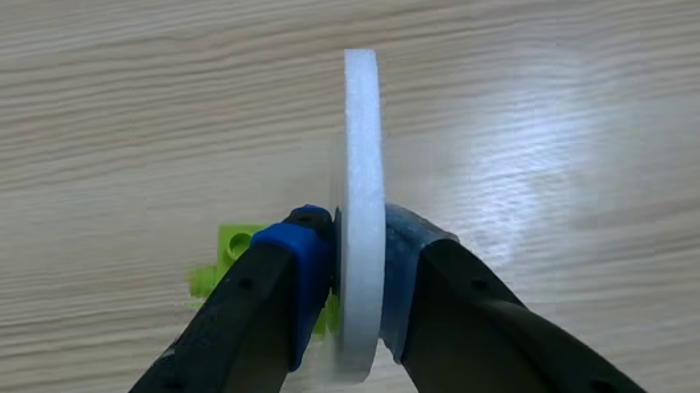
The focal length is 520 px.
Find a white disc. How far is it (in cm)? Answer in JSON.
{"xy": [363, 131], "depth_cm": 12.1}
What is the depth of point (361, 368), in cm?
12.2
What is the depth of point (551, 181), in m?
0.210
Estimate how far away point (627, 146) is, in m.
0.213
